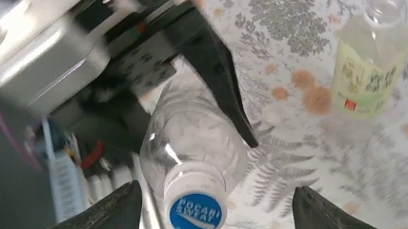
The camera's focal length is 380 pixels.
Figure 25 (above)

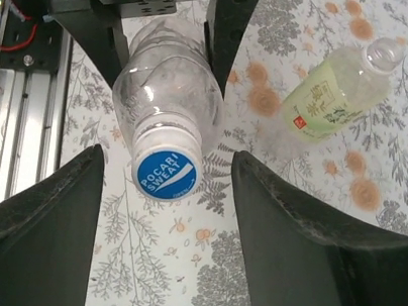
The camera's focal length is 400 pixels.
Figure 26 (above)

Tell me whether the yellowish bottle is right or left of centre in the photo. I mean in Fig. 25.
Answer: Right.
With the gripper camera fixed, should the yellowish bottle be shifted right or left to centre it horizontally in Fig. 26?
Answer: Left.
